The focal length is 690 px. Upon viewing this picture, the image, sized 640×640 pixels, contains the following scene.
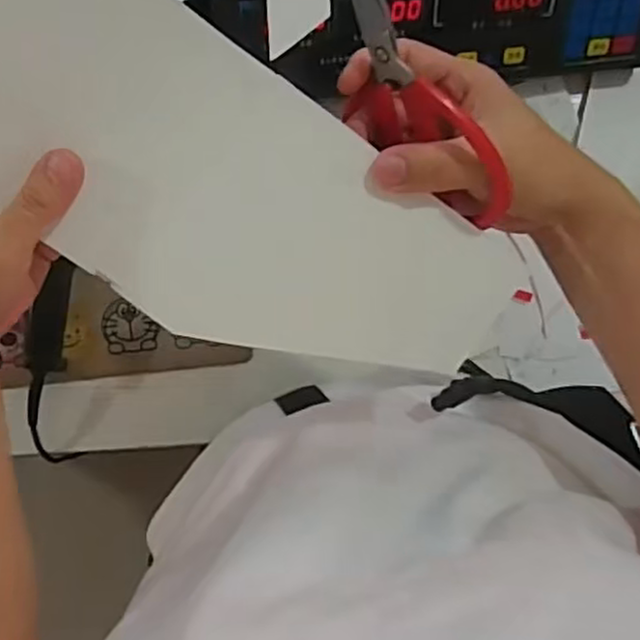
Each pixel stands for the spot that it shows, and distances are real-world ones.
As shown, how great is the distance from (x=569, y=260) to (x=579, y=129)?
0.29 metres

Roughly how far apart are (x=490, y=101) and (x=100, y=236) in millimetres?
193

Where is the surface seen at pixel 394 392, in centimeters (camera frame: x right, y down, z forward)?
(4.3, 4.0, 45.8)

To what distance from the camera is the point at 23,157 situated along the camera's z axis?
11.03 inches

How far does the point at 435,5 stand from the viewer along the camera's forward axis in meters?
0.52

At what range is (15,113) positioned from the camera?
271mm

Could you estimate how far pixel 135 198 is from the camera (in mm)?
300

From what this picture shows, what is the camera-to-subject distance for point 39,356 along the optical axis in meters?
0.55

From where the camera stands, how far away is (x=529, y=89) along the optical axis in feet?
1.98

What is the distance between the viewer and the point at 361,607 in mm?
266

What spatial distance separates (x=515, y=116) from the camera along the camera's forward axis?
0.33 meters

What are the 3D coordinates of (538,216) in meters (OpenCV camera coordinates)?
(0.102, -0.054, 0.344)

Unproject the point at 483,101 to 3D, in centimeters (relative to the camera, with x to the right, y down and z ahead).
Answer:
(7.5, -10.5, 32.3)

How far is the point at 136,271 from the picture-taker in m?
0.31
